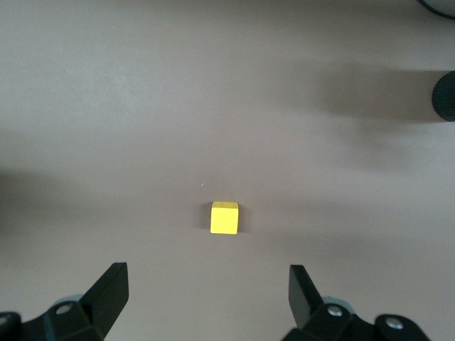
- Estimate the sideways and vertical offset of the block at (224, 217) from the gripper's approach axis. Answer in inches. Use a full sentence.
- The sideways and vertical offset from the gripper's axis to the block at (224, 217) is 0.2in to the right and 2.4in down.
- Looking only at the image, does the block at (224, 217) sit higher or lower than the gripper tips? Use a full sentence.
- The block at (224, 217) is higher in the image.
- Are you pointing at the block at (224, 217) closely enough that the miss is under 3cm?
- No.
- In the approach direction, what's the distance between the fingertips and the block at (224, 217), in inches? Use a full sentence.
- The fingertips would draw level with the block at (224, 217) after a forward move of 13.0in.
